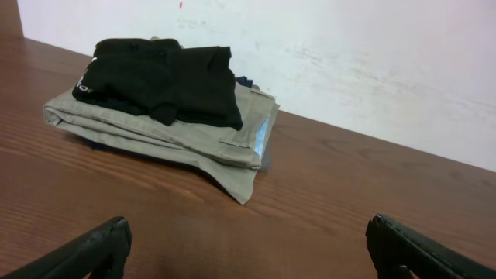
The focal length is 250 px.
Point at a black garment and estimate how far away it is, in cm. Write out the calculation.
Pixel: (150, 77)
Opposite edges: (83, 75), (234, 86)
Span in pixels = sqrt((234 - 83)**2 + (86 - 75)**2) = 151 px
Actual span ~ 20.5 cm
Distance from the camera = focal length * actual span / span in pixels = 250 * 20.5 / 151 = 33.9 cm
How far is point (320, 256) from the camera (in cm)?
29.3
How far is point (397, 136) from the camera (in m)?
0.631
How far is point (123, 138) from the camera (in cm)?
31.2
